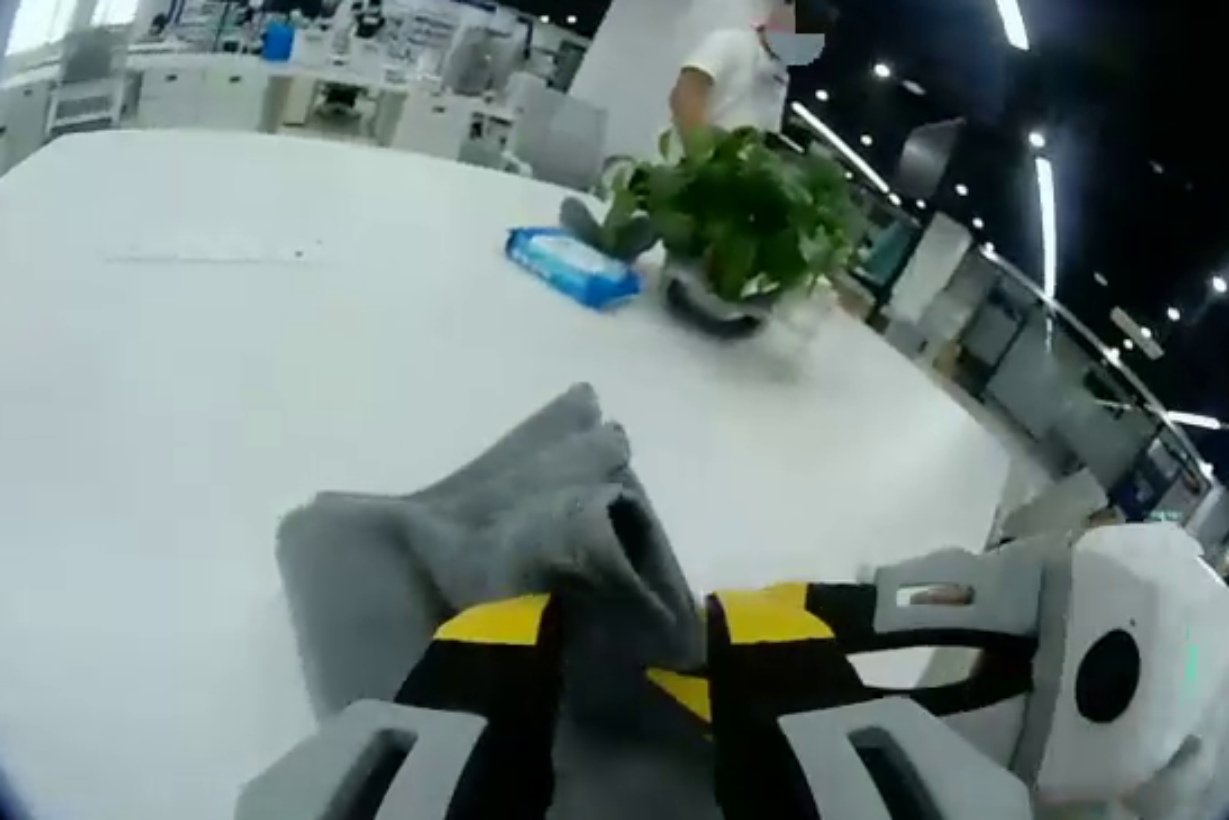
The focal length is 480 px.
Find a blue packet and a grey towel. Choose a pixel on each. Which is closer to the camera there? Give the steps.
Blue packet: pixel (574, 266), depth ≈ 57.5 cm
Grey towel: pixel (371, 591), depth ≈ 11.6 cm
Comparison: 11.6 < 57.5
Closer: grey towel
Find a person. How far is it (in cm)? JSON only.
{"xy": [740, 75], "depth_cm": 139.3}
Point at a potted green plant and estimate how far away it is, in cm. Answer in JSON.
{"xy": [751, 207], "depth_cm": 56.7}
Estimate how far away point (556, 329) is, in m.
0.492
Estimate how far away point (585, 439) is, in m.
0.145
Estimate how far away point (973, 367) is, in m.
5.171
